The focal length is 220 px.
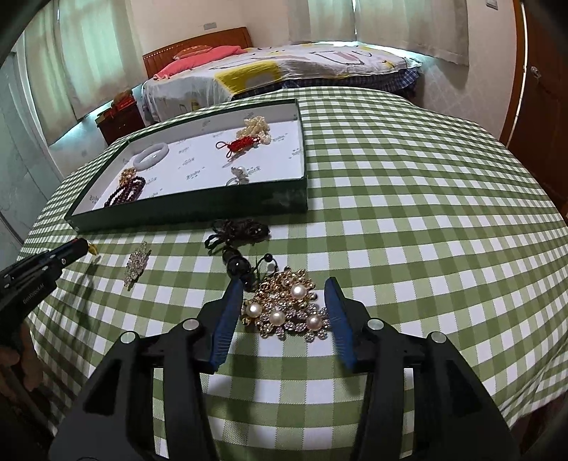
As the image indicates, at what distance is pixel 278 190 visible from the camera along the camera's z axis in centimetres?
16.4

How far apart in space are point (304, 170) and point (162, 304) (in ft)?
0.495

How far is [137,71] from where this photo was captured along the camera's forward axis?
4.791ft

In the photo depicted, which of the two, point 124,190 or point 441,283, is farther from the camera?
point 124,190

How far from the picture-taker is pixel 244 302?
0.442 feet

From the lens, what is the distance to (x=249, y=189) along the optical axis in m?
0.162

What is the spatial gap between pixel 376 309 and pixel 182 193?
168 millimetres

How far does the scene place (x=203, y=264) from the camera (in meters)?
0.162

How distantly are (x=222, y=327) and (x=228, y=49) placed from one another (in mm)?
2537

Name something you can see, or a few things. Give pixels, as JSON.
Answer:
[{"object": "black cord ornament", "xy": [238, 234]}]

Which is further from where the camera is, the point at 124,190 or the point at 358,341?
the point at 124,190

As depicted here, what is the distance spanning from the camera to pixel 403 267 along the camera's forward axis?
0.452 feet

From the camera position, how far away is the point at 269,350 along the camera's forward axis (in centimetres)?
11.5

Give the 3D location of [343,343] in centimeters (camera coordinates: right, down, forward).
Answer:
(2.3, 4.4, 7.4)

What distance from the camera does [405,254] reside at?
14.4cm

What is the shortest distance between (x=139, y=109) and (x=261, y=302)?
238.1 centimetres

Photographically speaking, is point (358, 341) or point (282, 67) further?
point (282, 67)

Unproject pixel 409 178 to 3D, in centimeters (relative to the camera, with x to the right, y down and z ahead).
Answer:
(13.1, -5.2, 19.9)
